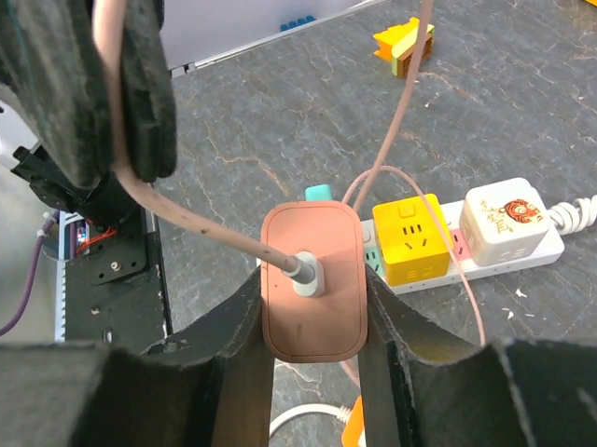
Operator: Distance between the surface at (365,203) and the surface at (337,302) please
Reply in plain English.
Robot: Straight-line distance, the surface at (365,203) to the surface at (337,302): 37.2 cm.
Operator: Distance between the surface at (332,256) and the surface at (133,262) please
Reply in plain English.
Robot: Straight-line distance, the surface at (332,256) to the surface at (133,262): 42.6 cm.
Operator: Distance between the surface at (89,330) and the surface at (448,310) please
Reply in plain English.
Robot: Straight-line distance, the surface at (89,330) to the surface at (448,310): 38.5 cm.
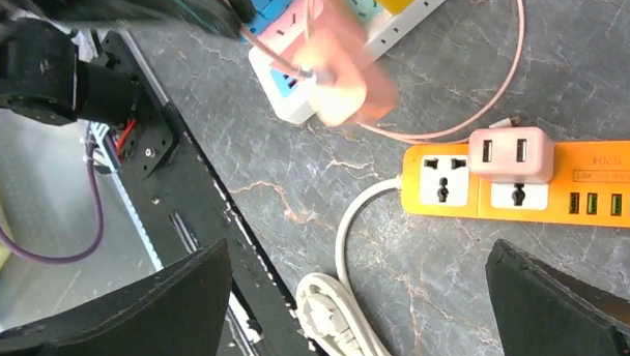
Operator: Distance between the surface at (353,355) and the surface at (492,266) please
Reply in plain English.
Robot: Straight-line distance, the surface at (353,355) to the surface at (492,266): 22.2 cm.
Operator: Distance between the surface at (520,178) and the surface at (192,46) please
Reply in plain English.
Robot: Straight-line distance, the surface at (520,178) to the surface at (192,46): 39.3 cm.
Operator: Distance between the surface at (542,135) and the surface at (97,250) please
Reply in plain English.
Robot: Straight-line distance, the surface at (542,135) to the surface at (97,250): 53.2 cm.
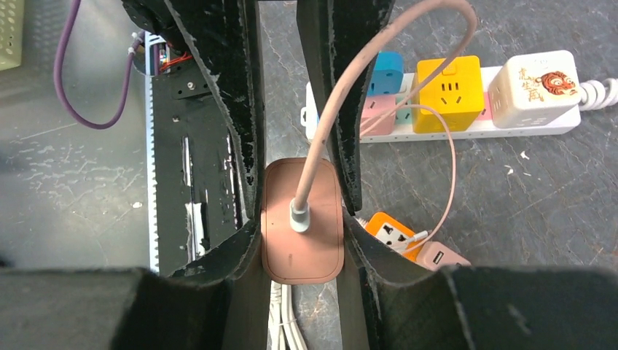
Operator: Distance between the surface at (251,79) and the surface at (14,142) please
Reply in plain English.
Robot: Straight-line distance, the surface at (251,79) to the surface at (14,142): 62.3 cm.
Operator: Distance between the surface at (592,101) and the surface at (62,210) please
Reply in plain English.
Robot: Straight-line distance, the surface at (592,101) to the surface at (62,210): 69.2 cm.
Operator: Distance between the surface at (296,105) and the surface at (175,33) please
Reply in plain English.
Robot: Straight-line distance, the surface at (296,105) to the surface at (175,33): 18.9 cm.
